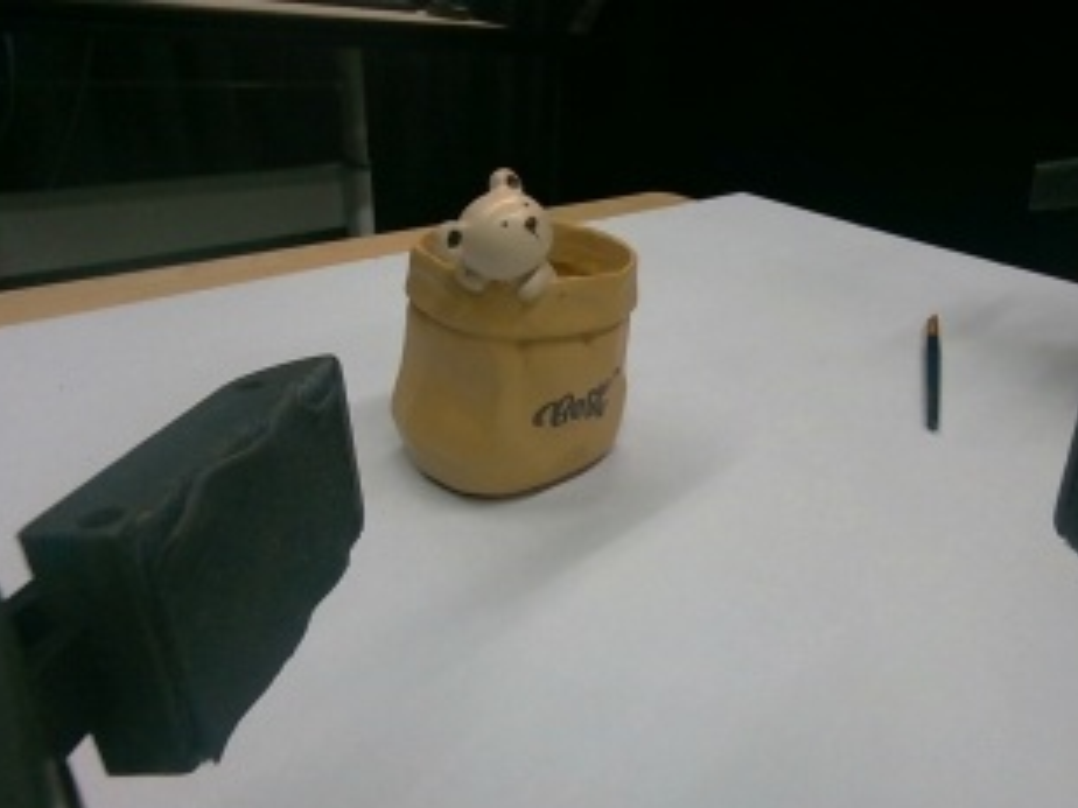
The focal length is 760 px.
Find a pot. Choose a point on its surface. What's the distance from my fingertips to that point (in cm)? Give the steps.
Where the fingertips would meet: at (722, 433), depth ≈ 11.2 cm
Pot: at (509, 376), depth ≈ 23.7 cm
Forward = object depth - fingertip depth = 23.7 - 11.2 = 12.5 cm
Right of the fingertips ≈ -5.5 cm
Down from the fingertips ≈ -1.6 cm
Straight-line distance = sqrt(forward^2 + right^2 + down^2) = sqrt(12.5^2 + (-5.5)^2 + (-1.6)^2) = 13.7 cm
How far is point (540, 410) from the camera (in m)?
0.247
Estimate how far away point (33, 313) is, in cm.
38.2
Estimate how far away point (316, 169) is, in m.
1.765
